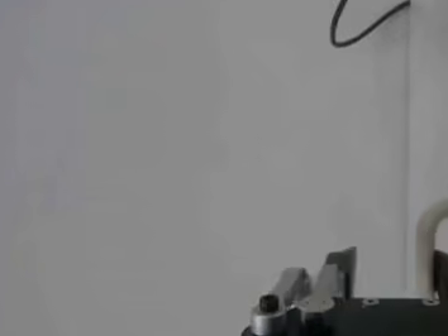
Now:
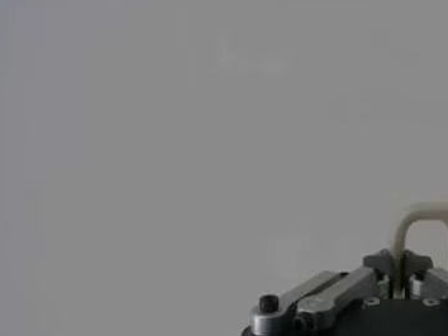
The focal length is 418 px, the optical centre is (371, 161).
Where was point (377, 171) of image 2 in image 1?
[164, 162]
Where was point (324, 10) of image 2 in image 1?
[113, 6]
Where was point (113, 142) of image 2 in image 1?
out of view
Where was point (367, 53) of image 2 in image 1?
[156, 49]
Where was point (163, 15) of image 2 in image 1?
out of view
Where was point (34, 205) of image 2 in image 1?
out of view
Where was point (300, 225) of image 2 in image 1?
[81, 215]
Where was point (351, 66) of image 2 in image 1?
[139, 60]
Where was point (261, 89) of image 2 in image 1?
[43, 78]
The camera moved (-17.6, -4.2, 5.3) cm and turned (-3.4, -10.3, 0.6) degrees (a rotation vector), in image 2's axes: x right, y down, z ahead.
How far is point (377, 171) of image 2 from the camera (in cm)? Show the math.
In image 1: (164, 162)
Lens distortion: small
Without the rotation = (164, 162) rotated by (3.4, 10.3, -0.6) degrees = (250, 140)
Disparity in x = 250 - 377 = -127 px
Pixels from centre = 250 - 371 = -121 px
Depth = (focal length * move right - pixels from centre * move ahead) / disparity = (418 * (-17.6) - (-121) * 5.3) / (-127) = (-7356.8 - (-641.3)) / (-127) = -6715.5 / (-127) = 52.9 cm
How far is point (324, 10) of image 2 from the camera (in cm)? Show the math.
In image 1: (113, 6)
Lens distortion: small
Without the rotation = (113, 6) rotated by (3.4, 10.3, -0.6) degrees = (201, -6)
Disparity in x = 201 - 324 = -123 px
Pixels from centre = 201 - 371 = -170 px
Depth = (focal length * move right - pixels from centre * move ahead) / disparity = (418 * (-17.6) - (-170) * 5.3) / (-123) = (-7356.8 - (-901)) / (-123) = -6455.8 / (-123) = 52.5 cm
